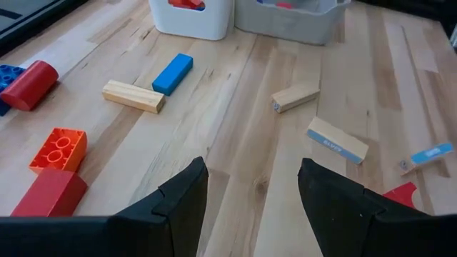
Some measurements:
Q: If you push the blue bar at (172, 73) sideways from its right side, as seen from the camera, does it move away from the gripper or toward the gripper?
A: away from the gripper
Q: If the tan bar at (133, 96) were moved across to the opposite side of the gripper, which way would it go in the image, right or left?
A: right
